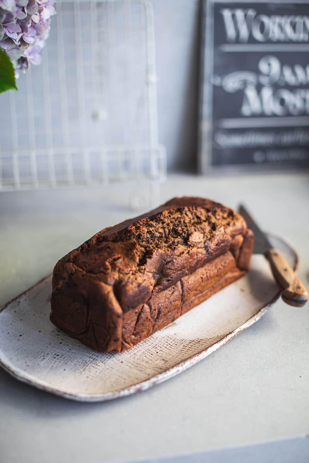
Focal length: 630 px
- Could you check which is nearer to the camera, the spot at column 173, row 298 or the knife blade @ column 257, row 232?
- The spot at column 173, row 298
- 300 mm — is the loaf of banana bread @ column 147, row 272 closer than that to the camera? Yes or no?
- No
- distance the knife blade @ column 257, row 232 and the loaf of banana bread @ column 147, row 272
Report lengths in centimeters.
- 21 cm
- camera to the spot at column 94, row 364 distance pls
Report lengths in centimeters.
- 51 cm
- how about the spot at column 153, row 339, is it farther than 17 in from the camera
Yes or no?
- Yes
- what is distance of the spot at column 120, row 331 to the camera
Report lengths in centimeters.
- 51 cm
